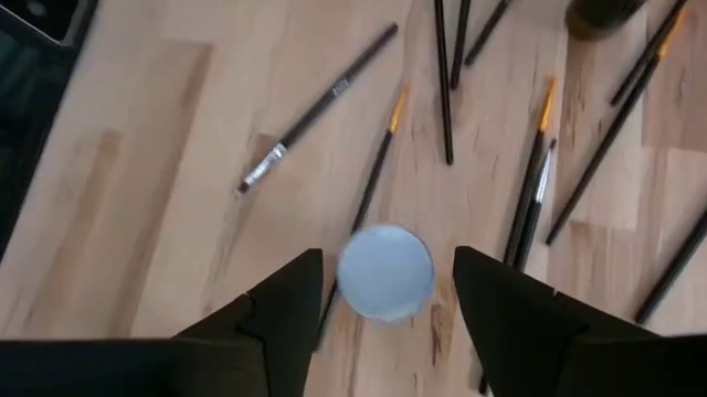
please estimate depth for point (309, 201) about 8.2 inches
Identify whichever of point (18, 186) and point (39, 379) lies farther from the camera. point (18, 186)
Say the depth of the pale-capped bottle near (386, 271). about 4.0 inches
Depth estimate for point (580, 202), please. about 7.7 inches
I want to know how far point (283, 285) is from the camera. about 3.0 inches
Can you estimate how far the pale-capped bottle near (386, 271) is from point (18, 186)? about 10.2 inches
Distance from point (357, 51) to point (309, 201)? about 4.0 inches
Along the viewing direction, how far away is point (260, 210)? about 8.3 inches
